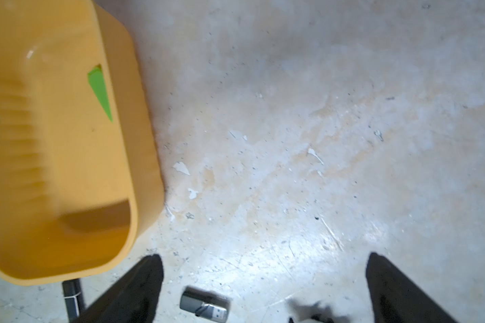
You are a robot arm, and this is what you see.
Roughly how long would you say the dark grey flash drive is?
1: 1.4 cm
2: 2.7 cm
3: 5.4 cm

3

Estimate the camera's range to the dark grey flash drive.
1: 17.3 cm
2: 24.7 cm

2

